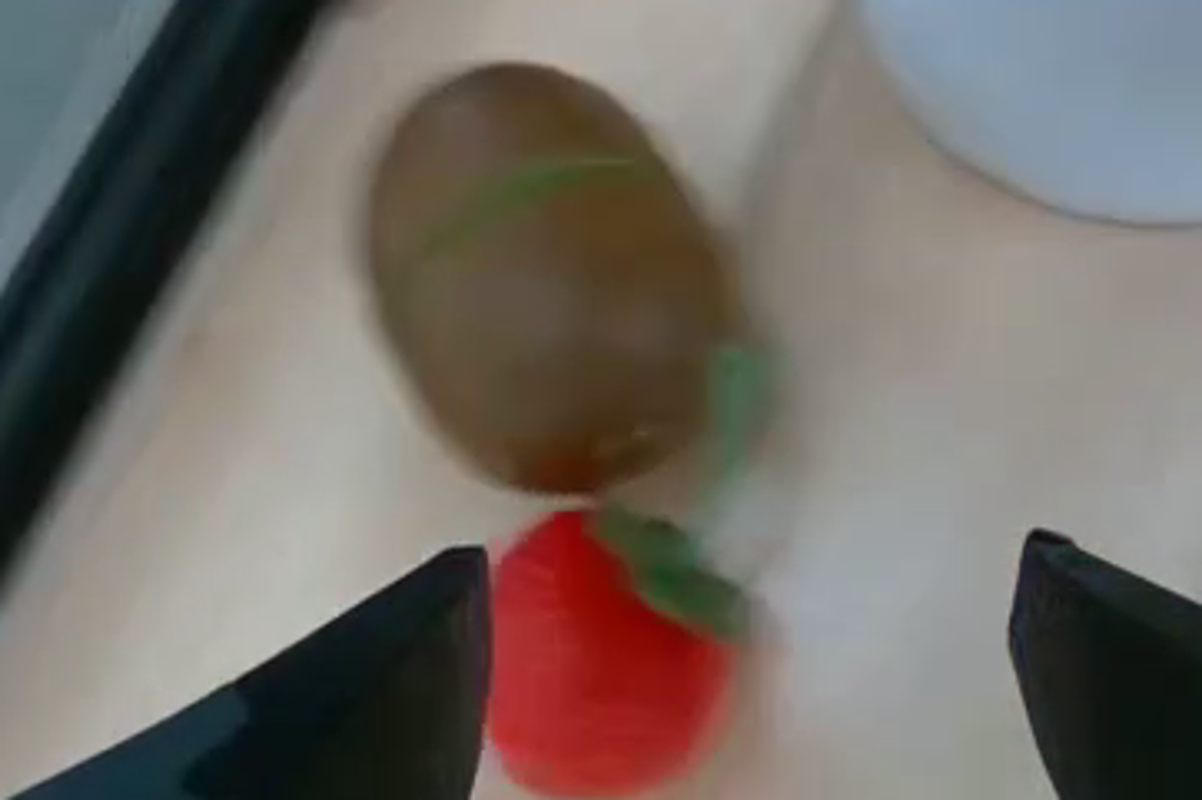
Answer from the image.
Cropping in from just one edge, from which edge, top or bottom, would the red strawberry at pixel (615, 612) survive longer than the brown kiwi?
top
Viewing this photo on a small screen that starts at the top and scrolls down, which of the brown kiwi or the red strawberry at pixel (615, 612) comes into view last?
the red strawberry
